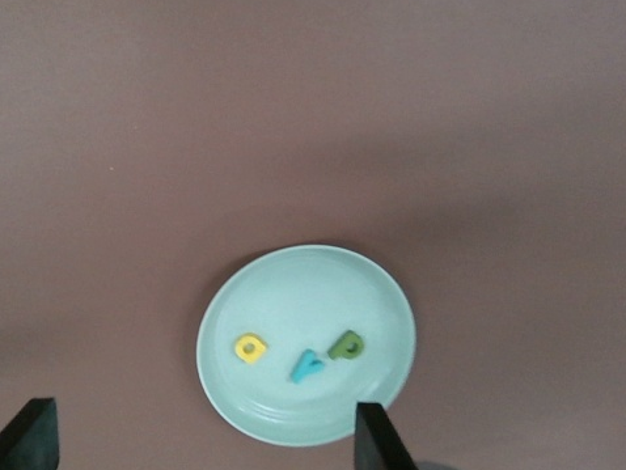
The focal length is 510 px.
**Fingertips: closer than 70 centimetres to the round pale mint-green plate at column 300, row 295? Write 1 for yes and 0 for no.**
1

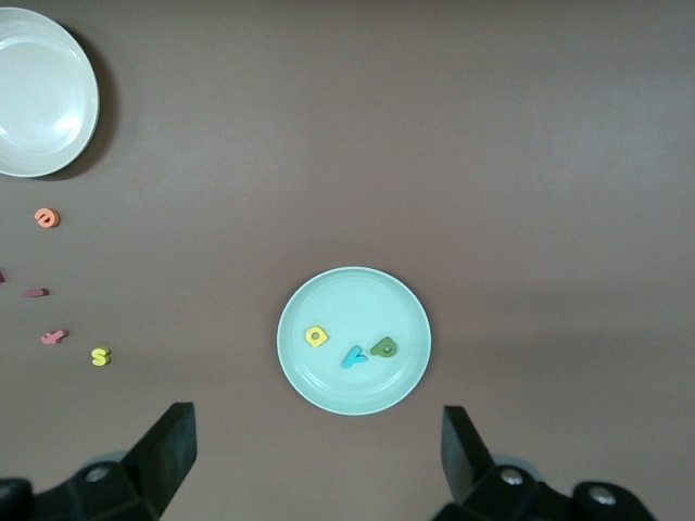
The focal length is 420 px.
**Fingertips: closer than 70 centimetres to the round pale mint-green plate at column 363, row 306? Write 1 for yes and 0 for no.**
1

